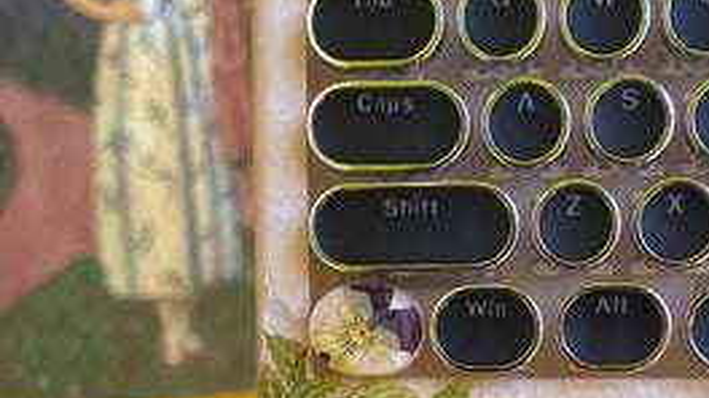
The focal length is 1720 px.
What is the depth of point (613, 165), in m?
0.314
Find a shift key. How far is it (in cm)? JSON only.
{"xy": [412, 227], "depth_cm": 31.9}
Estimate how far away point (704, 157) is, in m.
0.311
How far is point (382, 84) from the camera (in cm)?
31.7
